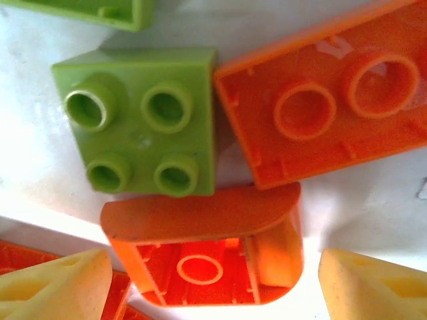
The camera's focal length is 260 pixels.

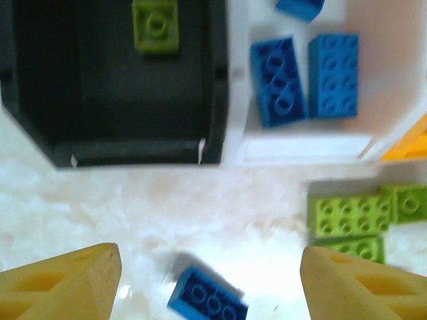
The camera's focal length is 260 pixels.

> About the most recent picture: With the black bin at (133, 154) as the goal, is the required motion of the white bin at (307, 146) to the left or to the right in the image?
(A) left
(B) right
A
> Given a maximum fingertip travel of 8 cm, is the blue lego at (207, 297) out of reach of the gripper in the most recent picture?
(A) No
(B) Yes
B
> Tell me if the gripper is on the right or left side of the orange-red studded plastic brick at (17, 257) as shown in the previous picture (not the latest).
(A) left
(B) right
B
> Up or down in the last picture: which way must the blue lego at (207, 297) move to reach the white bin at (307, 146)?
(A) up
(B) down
A
